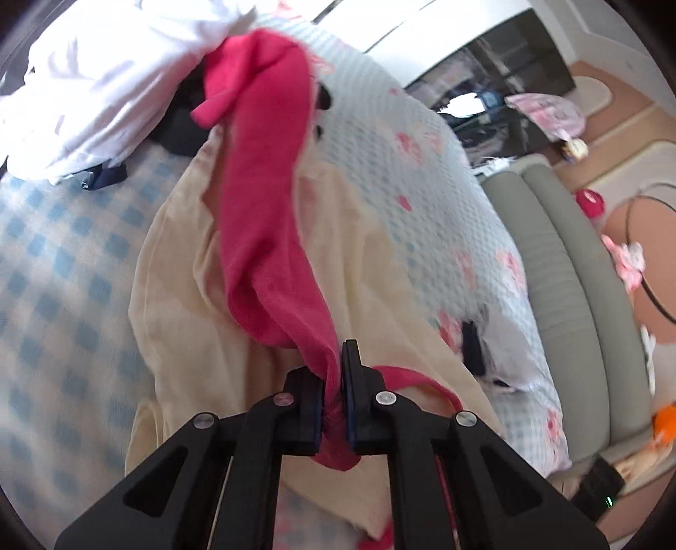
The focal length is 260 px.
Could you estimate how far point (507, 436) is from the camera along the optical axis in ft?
1.105

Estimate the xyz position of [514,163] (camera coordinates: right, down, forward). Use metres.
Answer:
(1.087, -0.704, 1.155)

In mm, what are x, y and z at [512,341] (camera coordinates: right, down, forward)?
(329, 110, 384)

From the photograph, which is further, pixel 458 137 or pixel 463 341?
pixel 458 137

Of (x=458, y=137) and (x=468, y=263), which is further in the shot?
(x=458, y=137)

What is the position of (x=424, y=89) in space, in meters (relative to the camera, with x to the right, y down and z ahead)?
(0.699, -1.447, 1.480)

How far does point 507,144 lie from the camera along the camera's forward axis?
64.42 inches

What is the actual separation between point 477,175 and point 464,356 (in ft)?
4.530

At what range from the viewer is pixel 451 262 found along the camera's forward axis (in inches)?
18.94

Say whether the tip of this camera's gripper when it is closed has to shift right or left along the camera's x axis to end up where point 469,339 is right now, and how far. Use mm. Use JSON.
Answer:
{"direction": "right", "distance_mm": 231}

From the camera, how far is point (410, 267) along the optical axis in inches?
13.84

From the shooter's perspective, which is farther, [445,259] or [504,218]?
[504,218]

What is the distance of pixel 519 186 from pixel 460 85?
1.018 metres

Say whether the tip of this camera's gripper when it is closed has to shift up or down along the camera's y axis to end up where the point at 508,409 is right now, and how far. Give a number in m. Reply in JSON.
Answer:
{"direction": "down", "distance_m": 0.215}

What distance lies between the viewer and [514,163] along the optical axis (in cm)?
115.3

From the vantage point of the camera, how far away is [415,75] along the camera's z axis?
1.390 meters

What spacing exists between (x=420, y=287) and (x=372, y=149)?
0.281 meters

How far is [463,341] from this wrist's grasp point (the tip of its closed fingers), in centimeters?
34.4

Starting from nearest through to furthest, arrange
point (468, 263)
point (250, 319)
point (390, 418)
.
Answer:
point (390, 418), point (250, 319), point (468, 263)

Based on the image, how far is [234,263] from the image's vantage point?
0.105 meters

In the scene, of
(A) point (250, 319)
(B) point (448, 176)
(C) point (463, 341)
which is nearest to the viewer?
(A) point (250, 319)

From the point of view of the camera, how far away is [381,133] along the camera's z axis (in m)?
0.519

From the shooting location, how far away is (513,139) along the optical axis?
157.0 cm

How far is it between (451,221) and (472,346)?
0.345 metres

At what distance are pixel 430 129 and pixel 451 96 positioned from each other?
47.56 inches

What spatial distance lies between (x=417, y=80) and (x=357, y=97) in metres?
1.478

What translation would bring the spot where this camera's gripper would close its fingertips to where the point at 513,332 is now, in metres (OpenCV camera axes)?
(0.344, 0.063, 0.271)
